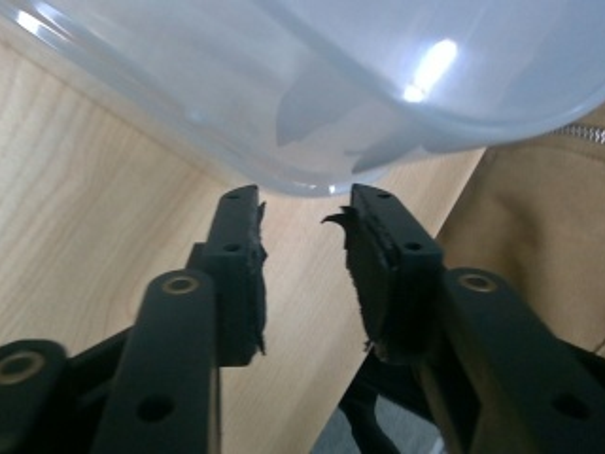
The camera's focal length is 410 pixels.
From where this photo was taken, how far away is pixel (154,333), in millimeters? 62 millimeters
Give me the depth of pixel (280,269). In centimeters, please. 23.0 centimeters
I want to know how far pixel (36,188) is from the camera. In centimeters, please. 19.3 centimeters
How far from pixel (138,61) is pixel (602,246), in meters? 0.261 meters
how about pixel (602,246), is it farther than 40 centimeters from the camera no
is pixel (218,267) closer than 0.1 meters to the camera yes
